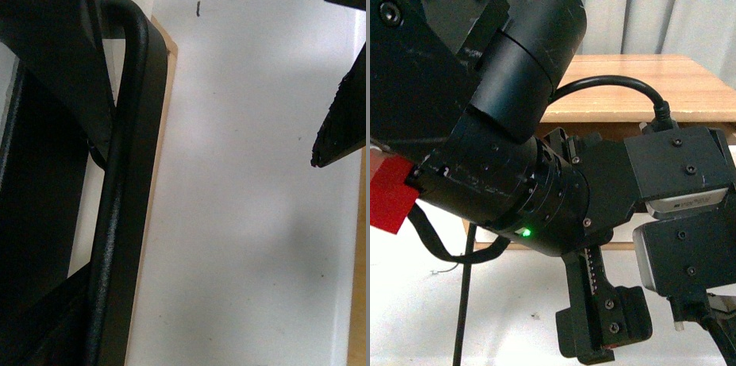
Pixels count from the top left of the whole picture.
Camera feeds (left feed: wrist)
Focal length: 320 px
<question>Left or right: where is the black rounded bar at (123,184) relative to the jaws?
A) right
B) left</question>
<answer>B</answer>
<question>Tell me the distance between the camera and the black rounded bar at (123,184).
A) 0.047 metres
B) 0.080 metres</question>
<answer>B</answer>
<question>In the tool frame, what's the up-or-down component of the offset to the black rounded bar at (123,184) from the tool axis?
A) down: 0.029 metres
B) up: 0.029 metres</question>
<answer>B</answer>
